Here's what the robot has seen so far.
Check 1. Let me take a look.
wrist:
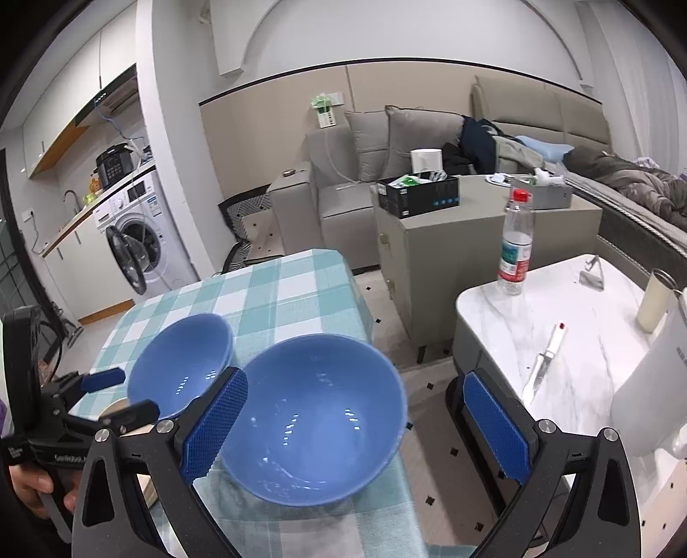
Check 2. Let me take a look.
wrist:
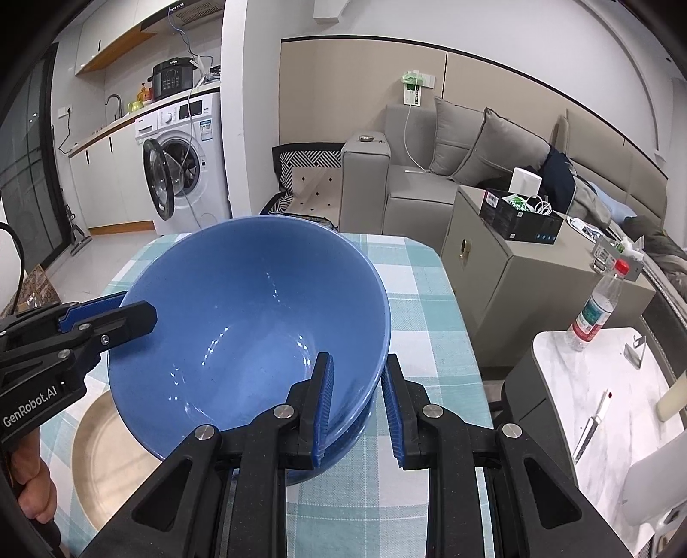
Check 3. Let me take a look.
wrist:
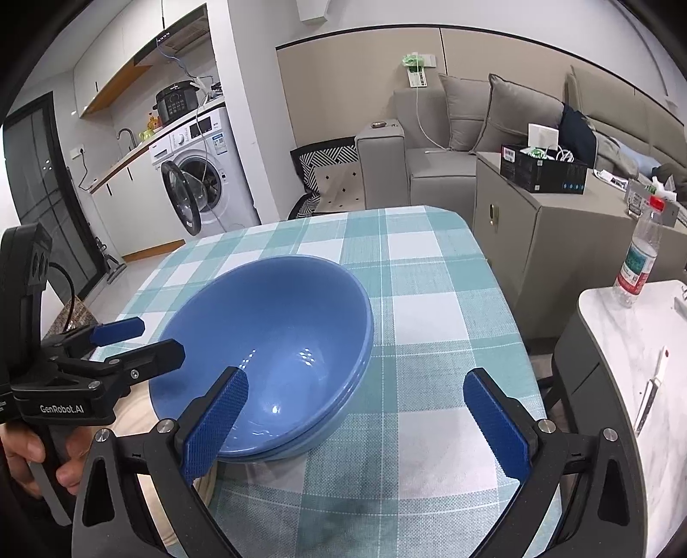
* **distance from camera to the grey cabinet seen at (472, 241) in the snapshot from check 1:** 56 centimeters.
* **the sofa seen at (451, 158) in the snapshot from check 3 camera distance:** 107 centimeters.
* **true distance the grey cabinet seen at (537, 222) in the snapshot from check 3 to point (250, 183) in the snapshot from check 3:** 134 centimeters.
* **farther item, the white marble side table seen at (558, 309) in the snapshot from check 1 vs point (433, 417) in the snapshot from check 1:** Point (433, 417) in the snapshot from check 1.
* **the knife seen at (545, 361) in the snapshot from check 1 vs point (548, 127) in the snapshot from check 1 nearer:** The knife seen at (545, 361) in the snapshot from check 1.
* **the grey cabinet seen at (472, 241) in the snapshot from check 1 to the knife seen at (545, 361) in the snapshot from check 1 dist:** 32 centimeters.
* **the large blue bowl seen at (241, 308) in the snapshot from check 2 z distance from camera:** 19 centimeters.
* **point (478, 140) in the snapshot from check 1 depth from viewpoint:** 105 centimeters.
